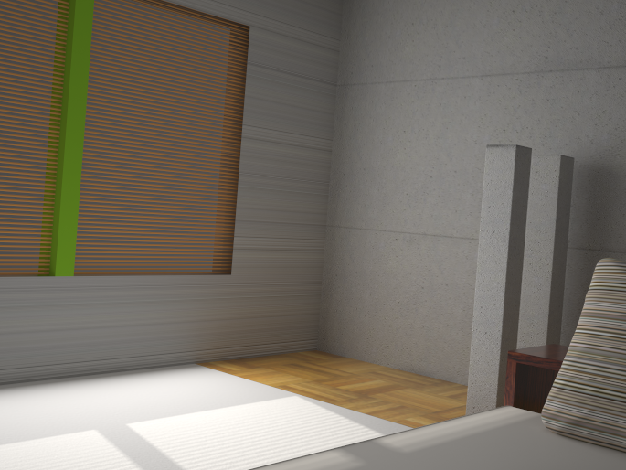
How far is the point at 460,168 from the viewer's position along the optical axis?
20.3 feet

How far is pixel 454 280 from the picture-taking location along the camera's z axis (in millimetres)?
6188

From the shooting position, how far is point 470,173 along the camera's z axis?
6.12 m

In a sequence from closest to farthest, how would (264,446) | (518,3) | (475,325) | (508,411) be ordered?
1. (508,411)
2. (264,446)
3. (475,325)
4. (518,3)

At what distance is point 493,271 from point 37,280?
2821 millimetres

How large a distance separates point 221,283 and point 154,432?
2.11 metres

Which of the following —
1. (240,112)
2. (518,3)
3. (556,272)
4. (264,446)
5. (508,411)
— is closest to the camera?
(508,411)

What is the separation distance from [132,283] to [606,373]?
3616 mm

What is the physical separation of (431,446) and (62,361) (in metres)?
3.36

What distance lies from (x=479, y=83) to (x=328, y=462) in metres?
4.38

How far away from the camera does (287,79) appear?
655 cm

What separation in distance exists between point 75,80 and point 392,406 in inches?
115

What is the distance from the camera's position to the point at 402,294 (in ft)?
21.3

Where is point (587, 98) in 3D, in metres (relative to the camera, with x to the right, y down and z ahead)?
(1.86, -0.93, 5.54)

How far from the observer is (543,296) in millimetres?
5336

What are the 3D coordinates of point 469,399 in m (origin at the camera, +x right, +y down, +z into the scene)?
(0.95, 1.00, 5.00)

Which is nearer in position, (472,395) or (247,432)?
(247,432)

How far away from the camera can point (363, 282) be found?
677 centimetres

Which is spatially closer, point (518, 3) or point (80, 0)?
point (80, 0)

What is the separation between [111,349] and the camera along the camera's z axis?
18.0 ft

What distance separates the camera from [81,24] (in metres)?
5.11

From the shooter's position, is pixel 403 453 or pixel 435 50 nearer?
pixel 403 453

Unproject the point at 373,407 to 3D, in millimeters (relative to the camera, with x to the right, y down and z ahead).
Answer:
(379, 1087, 5162)
